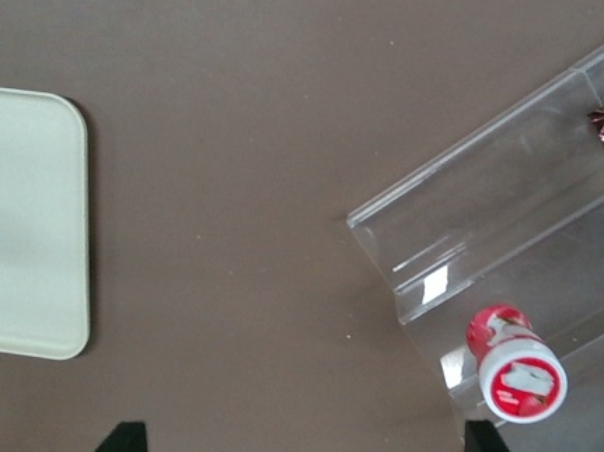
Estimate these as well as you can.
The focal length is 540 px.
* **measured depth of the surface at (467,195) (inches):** 19
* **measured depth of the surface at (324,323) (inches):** 21
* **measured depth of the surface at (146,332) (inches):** 22
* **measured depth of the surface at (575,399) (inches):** 14
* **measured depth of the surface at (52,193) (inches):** 21
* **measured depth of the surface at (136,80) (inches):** 20
